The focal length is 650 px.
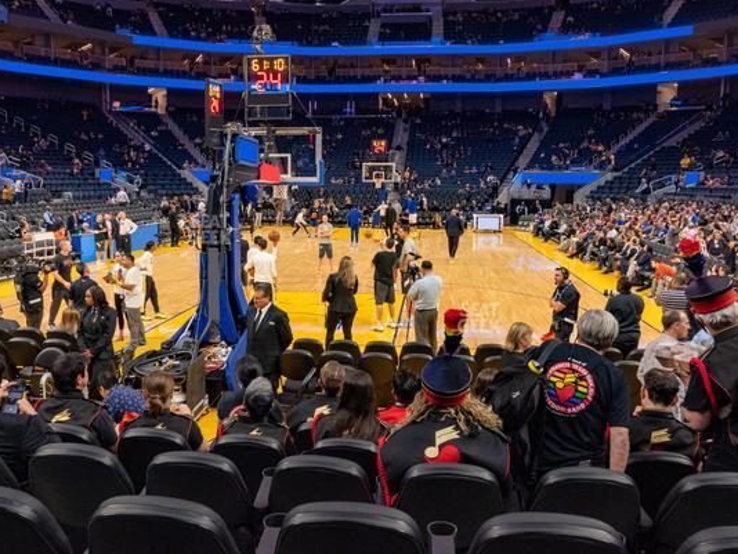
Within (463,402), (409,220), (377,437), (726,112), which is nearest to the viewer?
(463,402)

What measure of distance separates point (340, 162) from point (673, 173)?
18.8m

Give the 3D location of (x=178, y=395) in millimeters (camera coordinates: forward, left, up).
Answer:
(6922, 2026, -1265)

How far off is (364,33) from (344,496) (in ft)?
143

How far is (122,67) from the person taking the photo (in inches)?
1541

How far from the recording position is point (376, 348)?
7.50 m

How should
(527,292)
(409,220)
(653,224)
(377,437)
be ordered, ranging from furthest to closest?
(409,220), (653,224), (527,292), (377,437)

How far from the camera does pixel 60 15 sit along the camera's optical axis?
119ft

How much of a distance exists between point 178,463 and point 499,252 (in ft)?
70.9

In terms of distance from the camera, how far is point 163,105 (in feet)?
139

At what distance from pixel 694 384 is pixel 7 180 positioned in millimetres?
27452

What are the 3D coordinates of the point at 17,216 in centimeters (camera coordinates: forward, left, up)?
(2085, 1149, 198)

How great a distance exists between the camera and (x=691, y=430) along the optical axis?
3877 millimetres

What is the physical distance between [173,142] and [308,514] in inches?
1637

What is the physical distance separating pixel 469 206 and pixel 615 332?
32.7 meters

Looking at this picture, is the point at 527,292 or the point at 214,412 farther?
the point at 527,292

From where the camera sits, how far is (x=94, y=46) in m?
40.4

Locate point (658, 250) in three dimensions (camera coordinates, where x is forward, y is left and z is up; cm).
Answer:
(1811, -792, 73)

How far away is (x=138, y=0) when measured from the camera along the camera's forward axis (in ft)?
136

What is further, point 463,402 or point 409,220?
point 409,220

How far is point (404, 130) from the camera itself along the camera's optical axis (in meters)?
43.4

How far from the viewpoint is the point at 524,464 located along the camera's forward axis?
11.8 feet

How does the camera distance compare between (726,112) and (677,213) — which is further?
(726,112)
